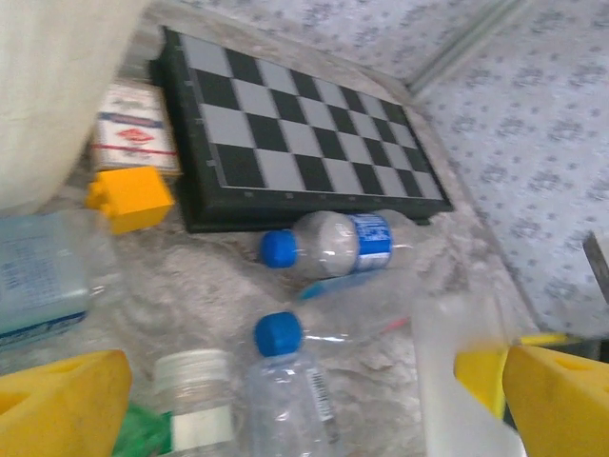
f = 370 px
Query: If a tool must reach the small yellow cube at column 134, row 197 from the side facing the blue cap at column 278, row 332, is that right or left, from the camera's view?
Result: right
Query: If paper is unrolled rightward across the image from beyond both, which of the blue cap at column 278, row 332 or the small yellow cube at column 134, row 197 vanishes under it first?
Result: the small yellow cube
